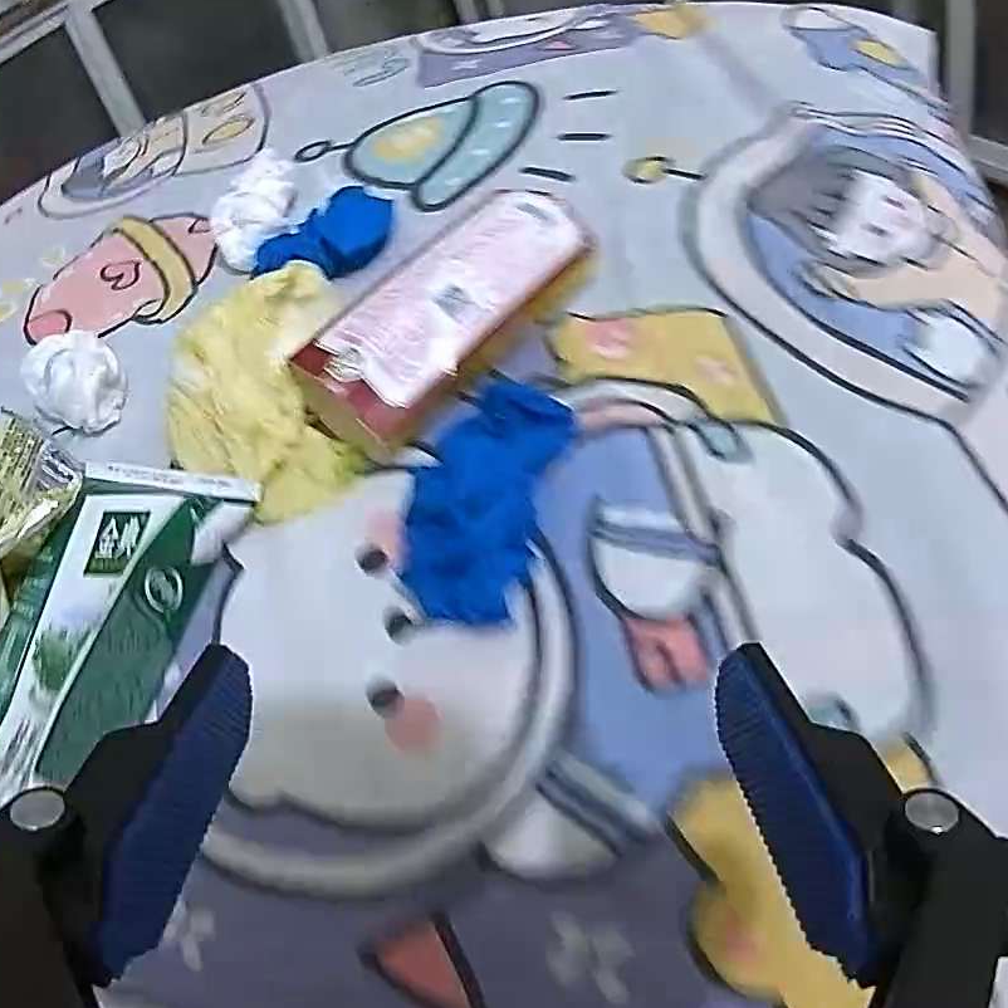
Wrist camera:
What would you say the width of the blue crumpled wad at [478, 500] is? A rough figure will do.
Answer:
4 centimetres.
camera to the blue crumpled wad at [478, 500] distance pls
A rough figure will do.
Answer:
22 centimetres.
